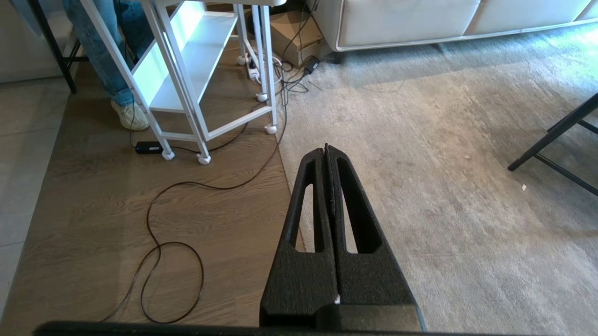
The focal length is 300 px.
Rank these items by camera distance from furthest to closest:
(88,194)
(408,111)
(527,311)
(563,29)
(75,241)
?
(563,29) > (408,111) > (88,194) > (75,241) > (527,311)

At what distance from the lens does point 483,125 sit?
1.476m

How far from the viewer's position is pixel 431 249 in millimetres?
1100

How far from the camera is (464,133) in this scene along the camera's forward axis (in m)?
1.441

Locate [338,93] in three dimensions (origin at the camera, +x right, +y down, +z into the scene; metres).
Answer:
(0.206, -0.406, 1.599)

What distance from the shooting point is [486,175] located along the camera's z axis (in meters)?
1.300

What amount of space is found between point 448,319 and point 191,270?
0.883 metres

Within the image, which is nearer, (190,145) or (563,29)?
(190,145)

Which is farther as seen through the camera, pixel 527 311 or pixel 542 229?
pixel 542 229

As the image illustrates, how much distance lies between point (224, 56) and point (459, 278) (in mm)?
1627

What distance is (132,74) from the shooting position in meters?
1.002

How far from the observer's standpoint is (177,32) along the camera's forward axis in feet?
4.217

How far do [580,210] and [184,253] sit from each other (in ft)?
5.143

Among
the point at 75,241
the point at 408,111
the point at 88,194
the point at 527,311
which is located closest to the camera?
the point at 527,311

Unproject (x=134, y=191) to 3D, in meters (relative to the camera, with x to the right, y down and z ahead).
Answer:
(-0.681, 0.090, 1.244)

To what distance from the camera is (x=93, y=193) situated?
48.62 inches

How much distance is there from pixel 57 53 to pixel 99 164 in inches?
22.83

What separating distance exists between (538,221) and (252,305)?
1.139 m

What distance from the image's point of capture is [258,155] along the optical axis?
137.1cm

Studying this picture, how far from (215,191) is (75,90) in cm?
101.9

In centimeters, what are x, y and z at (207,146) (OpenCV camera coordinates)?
(-42.3, -10.7, 139.1)

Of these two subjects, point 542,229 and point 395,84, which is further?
point 395,84

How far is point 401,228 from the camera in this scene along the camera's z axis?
1.151 m
